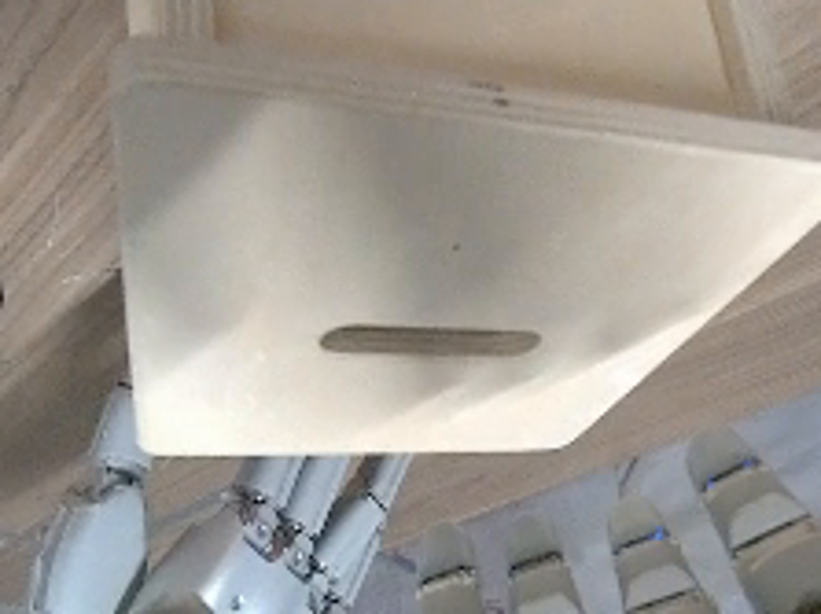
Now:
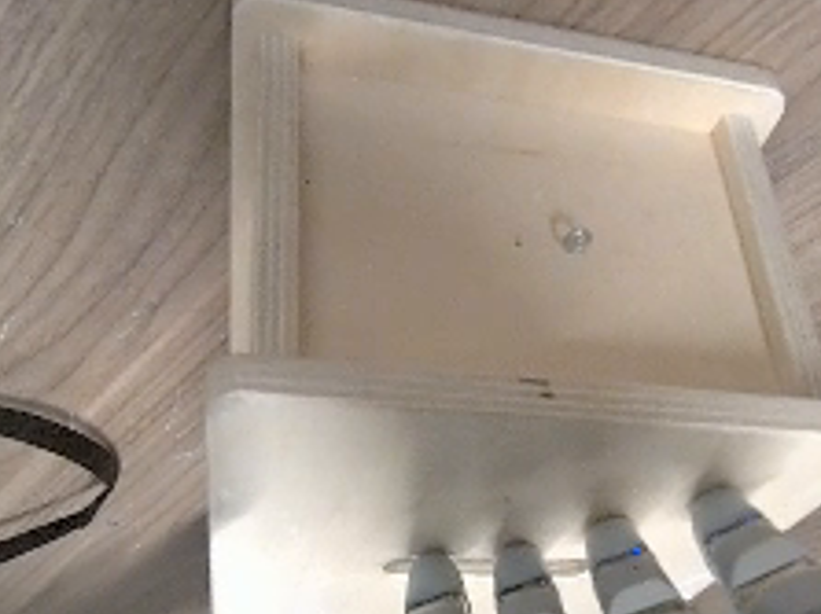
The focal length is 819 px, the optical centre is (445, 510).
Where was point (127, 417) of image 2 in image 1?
[2, 231]
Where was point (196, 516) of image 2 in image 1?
[95, 351]
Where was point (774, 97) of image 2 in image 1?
out of view
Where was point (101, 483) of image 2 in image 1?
out of view
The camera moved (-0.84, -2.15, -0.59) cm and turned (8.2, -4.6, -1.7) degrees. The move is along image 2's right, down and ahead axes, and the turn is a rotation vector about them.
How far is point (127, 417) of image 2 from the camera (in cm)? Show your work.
In image 1: (2, 231)
Lens distortion: small, but non-square pixels can throw off triangulation
Depth ≈ 36.6 cm
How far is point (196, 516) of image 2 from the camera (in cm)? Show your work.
In image 1: (95, 351)
Lens distortion: small, but non-square pixels can throw off triangulation
Depth ≈ 45.1 cm
